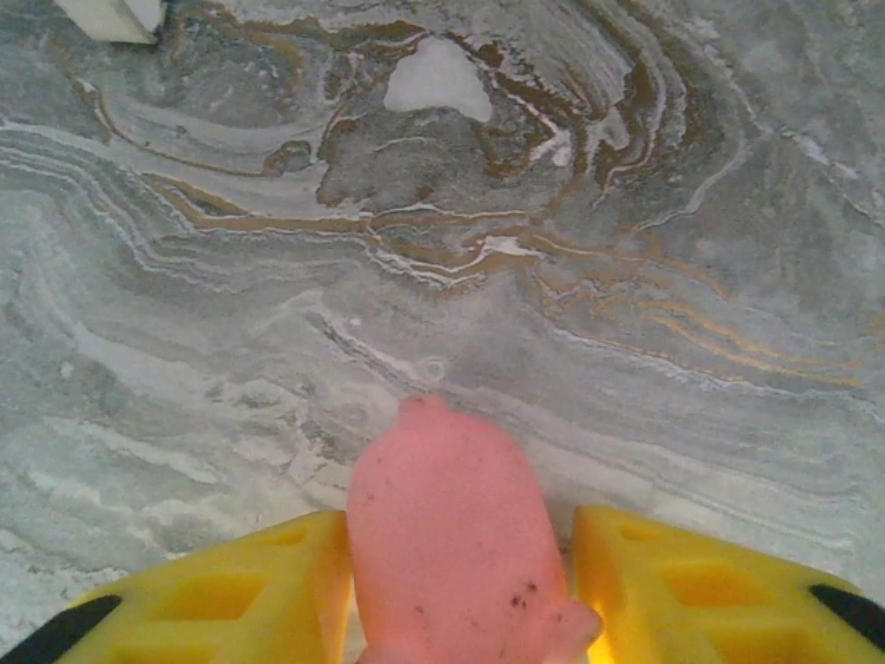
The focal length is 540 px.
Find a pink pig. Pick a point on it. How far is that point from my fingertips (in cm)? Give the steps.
Where the fingertips would meet: at (456, 537), depth ≈ 9.3 cm
Pink pig: at (459, 573), depth ≈ 7.1 cm
Ahead = object depth − fingertip depth = 7.1 − 9.3 = -2.2 cm
Right of the fingertips ≈ 0.0 cm
Down from the fingertips ≈ -0.3 cm
Total distance = √(ahead² + right² + down²) = √((-2.2)² + 0.0² + (-0.3)²) = 2.2 cm
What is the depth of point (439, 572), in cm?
7.1
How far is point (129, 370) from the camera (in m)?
0.099
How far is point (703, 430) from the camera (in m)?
0.100
